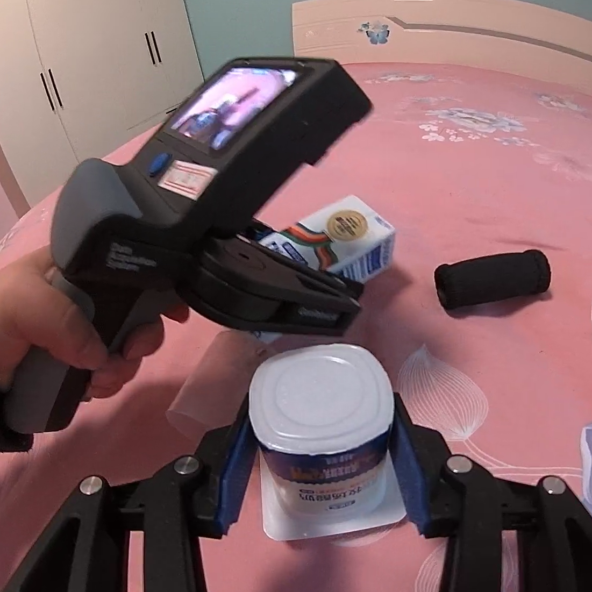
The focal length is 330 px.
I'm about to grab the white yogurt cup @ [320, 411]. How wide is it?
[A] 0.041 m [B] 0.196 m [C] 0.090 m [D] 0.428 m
[A]
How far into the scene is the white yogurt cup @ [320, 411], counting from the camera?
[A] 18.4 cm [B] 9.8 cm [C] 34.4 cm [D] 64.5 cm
[B]
